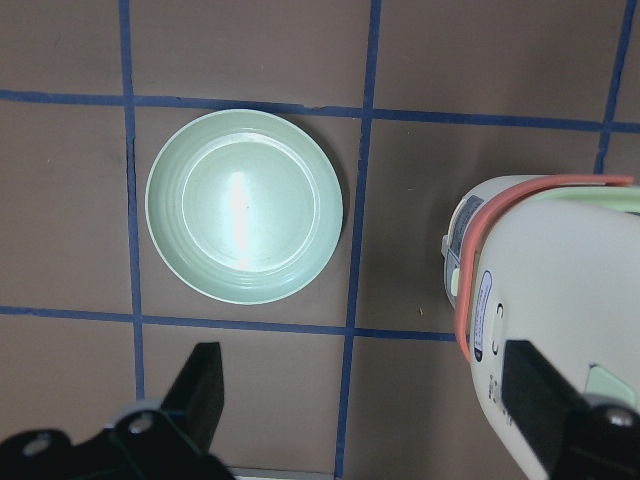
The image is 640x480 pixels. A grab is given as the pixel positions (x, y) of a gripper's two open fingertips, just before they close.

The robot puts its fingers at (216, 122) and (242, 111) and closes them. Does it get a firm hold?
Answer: No

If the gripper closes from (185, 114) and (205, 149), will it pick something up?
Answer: Yes

